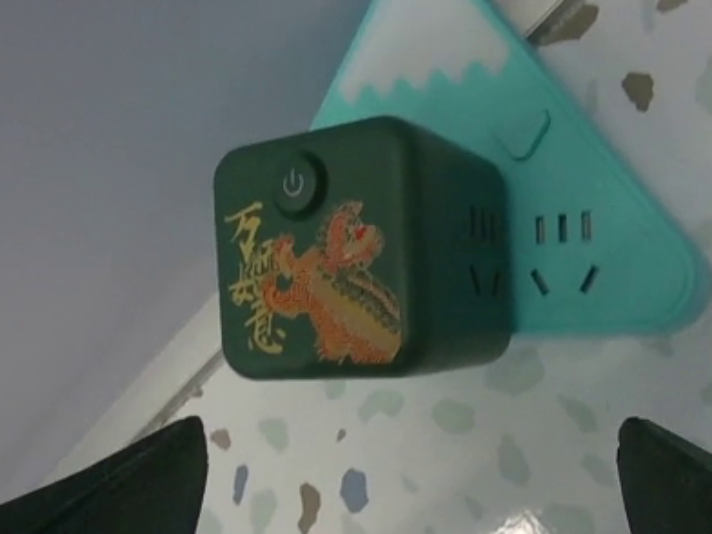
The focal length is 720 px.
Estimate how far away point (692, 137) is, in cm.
20.6
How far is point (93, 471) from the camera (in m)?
0.111
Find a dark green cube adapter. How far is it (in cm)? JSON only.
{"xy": [364, 251], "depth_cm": 15.2}
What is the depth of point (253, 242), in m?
0.165
